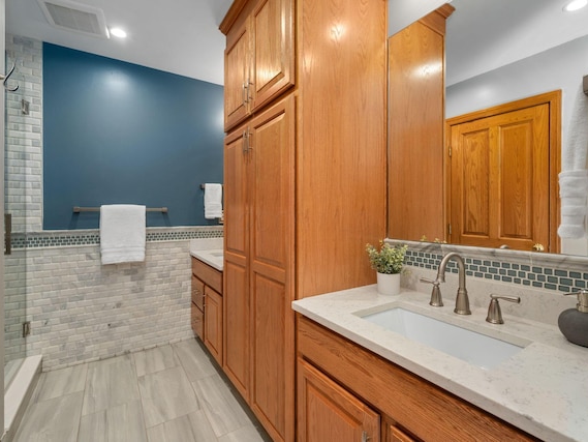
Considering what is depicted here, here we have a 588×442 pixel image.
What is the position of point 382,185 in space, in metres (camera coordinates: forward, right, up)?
(1.44, 0.45, 0.18)

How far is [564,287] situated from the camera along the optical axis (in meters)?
0.88

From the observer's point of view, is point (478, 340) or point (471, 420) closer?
point (471, 420)

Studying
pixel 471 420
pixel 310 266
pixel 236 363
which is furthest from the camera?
pixel 236 363

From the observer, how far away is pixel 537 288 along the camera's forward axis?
0.93 m

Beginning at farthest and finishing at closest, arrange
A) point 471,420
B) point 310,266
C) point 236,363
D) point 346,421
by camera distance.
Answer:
point 236,363
point 310,266
point 346,421
point 471,420

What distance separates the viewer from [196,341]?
2.78 metres

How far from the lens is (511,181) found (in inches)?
40.7

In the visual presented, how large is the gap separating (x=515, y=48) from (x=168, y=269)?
283 centimetres

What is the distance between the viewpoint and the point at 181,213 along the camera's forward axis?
2.79 m

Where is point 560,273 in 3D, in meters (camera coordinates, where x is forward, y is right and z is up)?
(0.89, 0.85, -0.17)

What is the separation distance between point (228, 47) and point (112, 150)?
1.43 m

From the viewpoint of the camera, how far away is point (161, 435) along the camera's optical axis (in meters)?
1.61

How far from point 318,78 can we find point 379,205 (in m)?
0.66

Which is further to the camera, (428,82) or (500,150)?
(428,82)

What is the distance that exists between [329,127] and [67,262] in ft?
7.80

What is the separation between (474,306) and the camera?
109cm

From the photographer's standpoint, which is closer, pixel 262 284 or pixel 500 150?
pixel 500 150

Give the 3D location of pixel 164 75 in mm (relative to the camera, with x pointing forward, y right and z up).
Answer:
(2719, -1212, 1371)

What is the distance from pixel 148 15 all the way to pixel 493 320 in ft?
8.59

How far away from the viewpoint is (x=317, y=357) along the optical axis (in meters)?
1.06

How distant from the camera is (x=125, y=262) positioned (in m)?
2.49

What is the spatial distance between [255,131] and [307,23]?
543 mm
